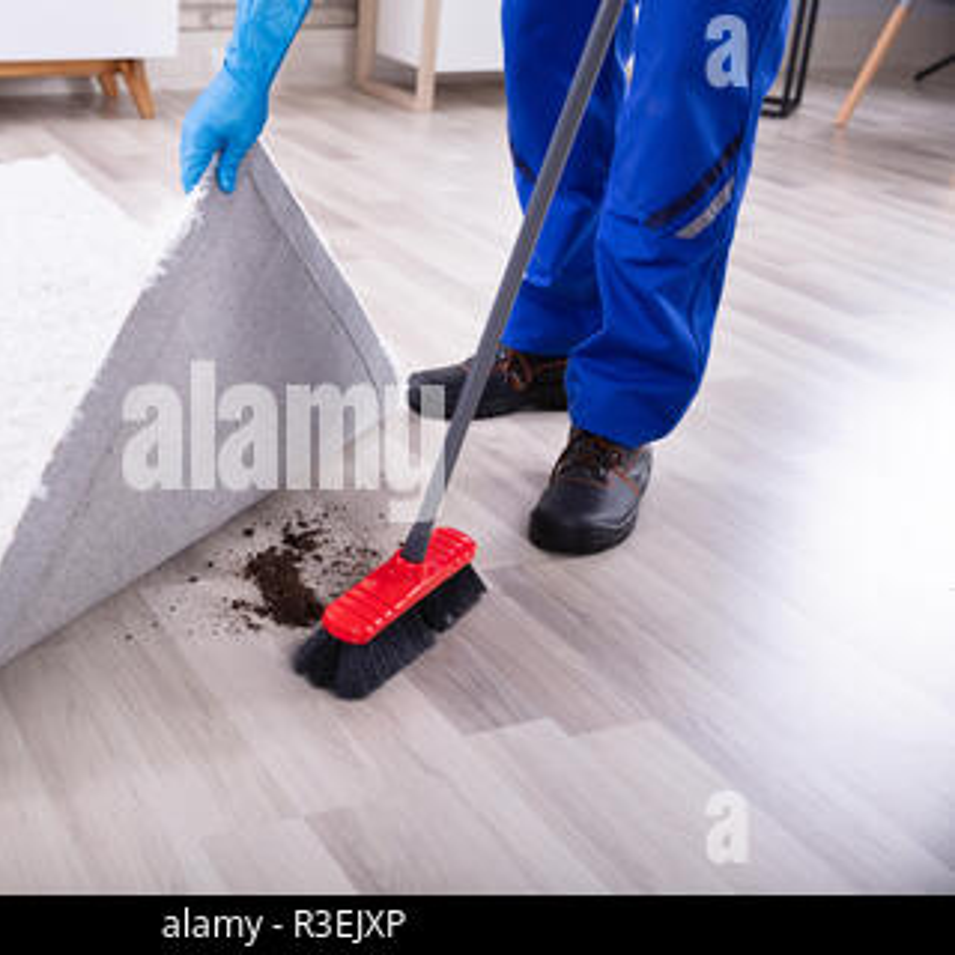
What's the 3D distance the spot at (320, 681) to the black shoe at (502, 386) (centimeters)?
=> 71
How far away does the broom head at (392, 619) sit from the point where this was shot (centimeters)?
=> 188
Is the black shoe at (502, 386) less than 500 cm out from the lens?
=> yes
